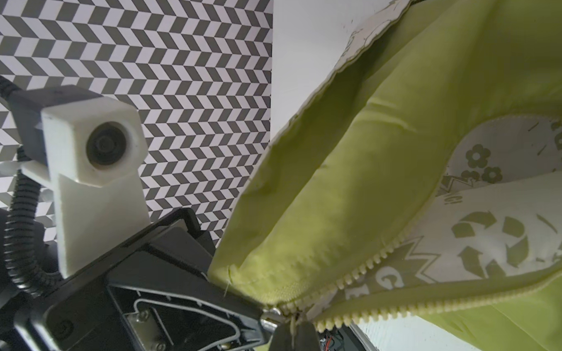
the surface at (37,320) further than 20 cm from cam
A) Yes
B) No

B

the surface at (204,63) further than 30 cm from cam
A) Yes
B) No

A

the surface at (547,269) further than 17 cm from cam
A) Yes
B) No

B

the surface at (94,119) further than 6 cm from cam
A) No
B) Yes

B

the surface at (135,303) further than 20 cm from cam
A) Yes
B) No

B

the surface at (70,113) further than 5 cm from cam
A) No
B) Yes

B

